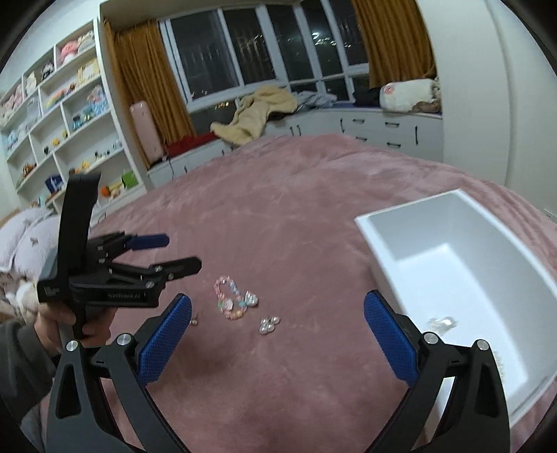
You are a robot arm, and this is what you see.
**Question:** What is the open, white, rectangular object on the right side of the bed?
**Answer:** A white bin or box

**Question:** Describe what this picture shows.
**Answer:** A bedroom with a few small beaded items and an open white container on a pinkish-brown bed, a hand holding a black device at the left, and shelves and windows in the background.

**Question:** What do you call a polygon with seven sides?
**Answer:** A heptagon

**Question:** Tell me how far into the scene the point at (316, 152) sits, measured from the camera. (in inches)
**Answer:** In camera coordinates, the point at (316, 152) has a depth of 27.4 inches.

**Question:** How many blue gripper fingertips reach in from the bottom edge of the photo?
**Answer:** There are two blue fingertips reaching in from the bottom.

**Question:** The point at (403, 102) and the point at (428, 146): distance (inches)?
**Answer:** In the real scene, the point at (403, 102) and the point at (428, 146) are separated by 13.9 inches, point to point.

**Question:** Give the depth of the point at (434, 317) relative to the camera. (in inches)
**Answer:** From the viewpoint of this photo, the point at (434, 317) is 7.9 inches away.

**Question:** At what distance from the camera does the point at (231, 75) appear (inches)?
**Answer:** The point at (231, 75) sits 75.7 inches from the camera.

